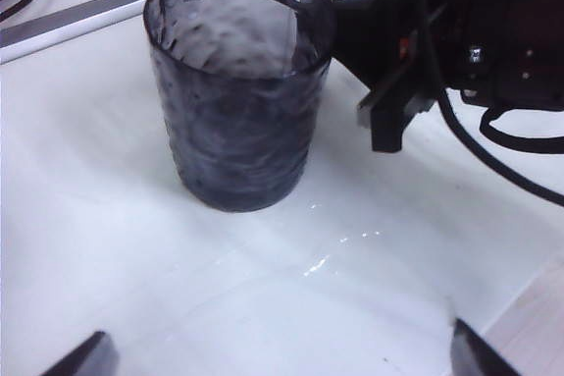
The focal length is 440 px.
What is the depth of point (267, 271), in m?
0.222
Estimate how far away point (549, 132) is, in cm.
31.2
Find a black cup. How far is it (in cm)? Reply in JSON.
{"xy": [240, 32], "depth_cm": 21.8}
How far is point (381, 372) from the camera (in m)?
0.203
